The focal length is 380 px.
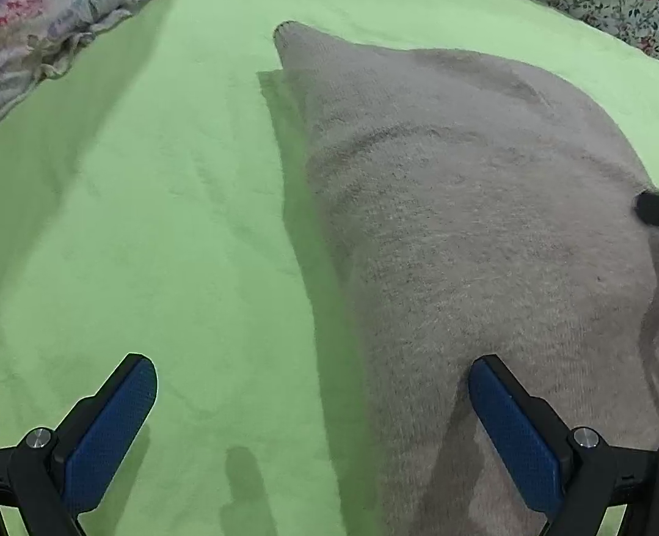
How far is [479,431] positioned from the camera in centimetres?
11.0

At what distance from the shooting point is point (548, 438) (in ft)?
0.225

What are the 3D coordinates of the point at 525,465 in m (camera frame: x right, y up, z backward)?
(0.047, -0.048, -0.073)

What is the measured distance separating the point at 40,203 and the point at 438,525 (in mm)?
277

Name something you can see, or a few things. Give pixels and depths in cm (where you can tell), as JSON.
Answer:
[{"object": "floral pillow", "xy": [14, 9]}, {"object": "lime green sheet", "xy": [105, 235], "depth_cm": 18.6}, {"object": "beige knitted garment", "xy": [473, 229], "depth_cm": 13.3}]

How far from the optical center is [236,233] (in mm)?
193

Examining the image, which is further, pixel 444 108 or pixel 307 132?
pixel 307 132

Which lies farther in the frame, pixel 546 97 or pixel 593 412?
pixel 546 97

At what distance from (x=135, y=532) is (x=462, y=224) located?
181 mm

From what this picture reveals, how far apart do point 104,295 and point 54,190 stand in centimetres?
10.2

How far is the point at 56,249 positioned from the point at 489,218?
22.5cm

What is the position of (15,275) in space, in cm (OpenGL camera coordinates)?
(-18.2, -0.8, -16.4)

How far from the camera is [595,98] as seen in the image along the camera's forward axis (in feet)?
1.008

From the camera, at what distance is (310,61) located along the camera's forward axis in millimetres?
204

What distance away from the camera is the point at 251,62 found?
0.901ft

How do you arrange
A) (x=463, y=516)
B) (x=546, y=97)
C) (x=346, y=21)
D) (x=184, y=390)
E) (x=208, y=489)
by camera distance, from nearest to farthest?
(x=463, y=516)
(x=208, y=489)
(x=184, y=390)
(x=546, y=97)
(x=346, y=21)

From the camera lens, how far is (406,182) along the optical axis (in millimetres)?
143

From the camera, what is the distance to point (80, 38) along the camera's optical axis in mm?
279
